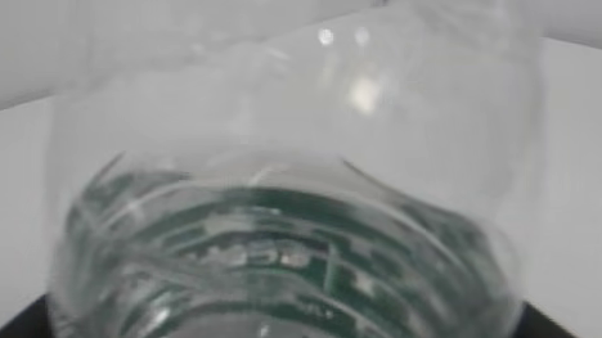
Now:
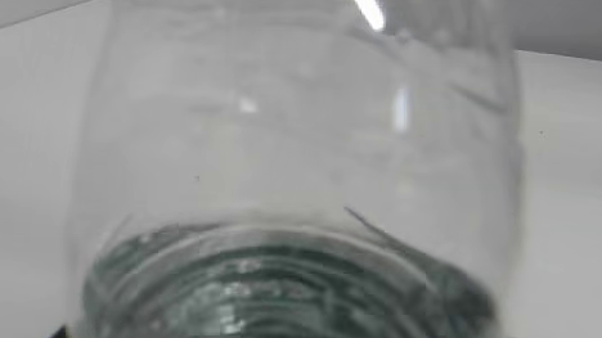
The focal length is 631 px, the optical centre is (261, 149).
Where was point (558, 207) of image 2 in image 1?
out of view
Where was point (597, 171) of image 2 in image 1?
out of view
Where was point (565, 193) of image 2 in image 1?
out of view
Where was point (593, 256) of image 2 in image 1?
out of view
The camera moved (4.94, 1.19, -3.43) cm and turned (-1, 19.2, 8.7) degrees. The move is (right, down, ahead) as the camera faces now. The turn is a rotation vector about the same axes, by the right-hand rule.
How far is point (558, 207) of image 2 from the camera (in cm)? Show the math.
In image 1: out of view, so can't triangulate
Estimated depth ≈ 34.1 cm
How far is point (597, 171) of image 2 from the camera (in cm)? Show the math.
In image 1: out of view, so can't triangulate
Estimated depth ≈ 38.4 cm
